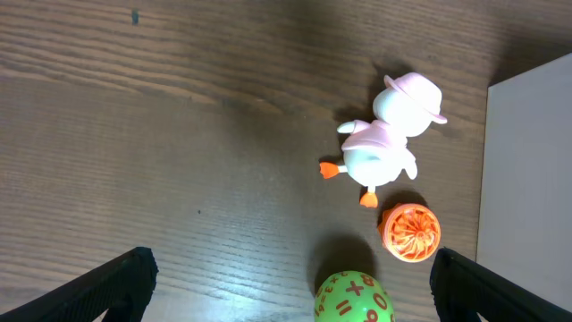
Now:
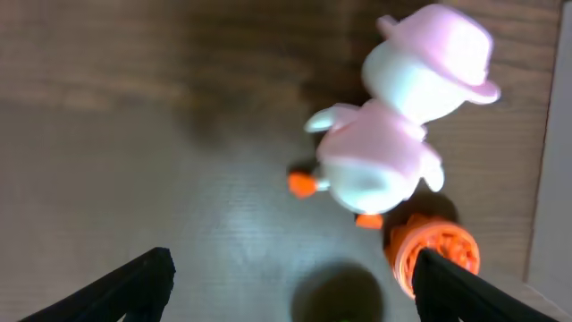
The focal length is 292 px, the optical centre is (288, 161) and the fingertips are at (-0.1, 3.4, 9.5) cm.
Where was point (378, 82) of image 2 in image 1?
[382, 109]
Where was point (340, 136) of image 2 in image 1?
[357, 135]
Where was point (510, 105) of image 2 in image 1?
[461, 140]
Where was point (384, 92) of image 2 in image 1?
[385, 114]
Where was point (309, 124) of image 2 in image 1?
[338, 128]
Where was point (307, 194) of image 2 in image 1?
[332, 175]
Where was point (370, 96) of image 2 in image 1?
[377, 118]
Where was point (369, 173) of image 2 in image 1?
[373, 154]
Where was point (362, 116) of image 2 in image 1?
[371, 126]
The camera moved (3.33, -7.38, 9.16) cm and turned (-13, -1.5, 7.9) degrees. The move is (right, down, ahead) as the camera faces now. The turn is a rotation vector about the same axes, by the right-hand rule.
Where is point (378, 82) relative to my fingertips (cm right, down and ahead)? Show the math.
In image 1: (382, 109)
Lens distortion: small
Corrected for the turn = (382, 109) rotated by (13, 1.5, -7.9) degrees = (384, 21)
Disparity in y = 21 − 82 = -61 px
Pixels from centre = 21 − 161 = -140 px
Depth = (focal length × move down − pixels from centre × move ahead) / disparity = (292 × (-7.38) − (-140) × 9.16) / (-61) = (-2154.96 − (-1282.4)) / (-61) = -872.56 / (-61) = 14.3 cm
Right of the camera = (x − centre x) × depth / focal length = (378 − 288) × 14.3 / 292 = 4.4 cm
Down from the camera = (y − centre y) × depth / focal length = (82 − 161) × 14.3 / 292 = -3.9 cm
Offset = (right, down, depth) − fingertips = (4.4, -3.9, 14.3) − (-0.1, 3.4, 9.5) = (4.5, -7.3, 4.8) cm
Between the fingers? no
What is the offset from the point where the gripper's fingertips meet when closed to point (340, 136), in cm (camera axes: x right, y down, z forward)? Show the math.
In image 1: (357, 135)
Lens distortion: small
Corrected for the turn = (357, 135) rotated by (13, 1.5, -7.9) degrees = (360, 55)
Disparity in y = 55 − 136 = -81 px
Pixels from centre = 55 − 161 = -106 px
Depth = (focal length × move down − pixels from centre × move ahead) / disparity = (292 × (-7.38) − (-106) × 9.16) / (-81) = (-2154.96 − (-970.96)) / (-81) = -1184 / (-81) = 14.6 cm
Right of the camera = (x − centre x) × depth / focal length = (340 − 288) × 14.6 / 292 = 2.6 cm
Down from the camera = (y − centre y) × depth / focal length = (136 − 161) × 14.6 / 292 = -1.2 cm
Offset = (right, down, depth) − fingertips = (2.6, -1.2, 14.6) − (-0.1, 3.4, 9.5) = (2.7, -4.6, 5.1) cm
Between the fingers? no
